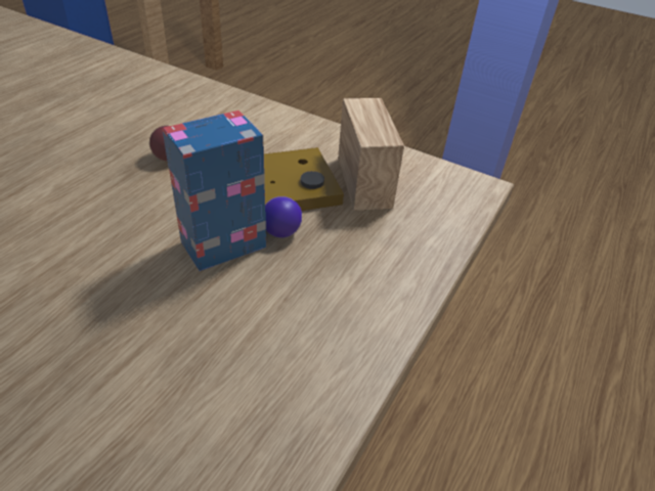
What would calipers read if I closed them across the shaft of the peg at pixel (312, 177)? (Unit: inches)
approx. 1.1 in
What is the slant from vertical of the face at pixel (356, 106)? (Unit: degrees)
approx. 90°
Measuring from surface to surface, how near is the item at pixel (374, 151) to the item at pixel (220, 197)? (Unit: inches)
approx. 4.5 in
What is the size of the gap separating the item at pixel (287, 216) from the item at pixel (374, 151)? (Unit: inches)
approx. 2.7 in
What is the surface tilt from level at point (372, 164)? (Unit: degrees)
approx. 90°
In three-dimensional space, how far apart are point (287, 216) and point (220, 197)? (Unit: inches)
approx. 3.2 in
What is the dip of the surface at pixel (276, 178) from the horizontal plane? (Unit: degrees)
approx. 2°
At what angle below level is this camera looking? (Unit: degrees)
approx. 42°
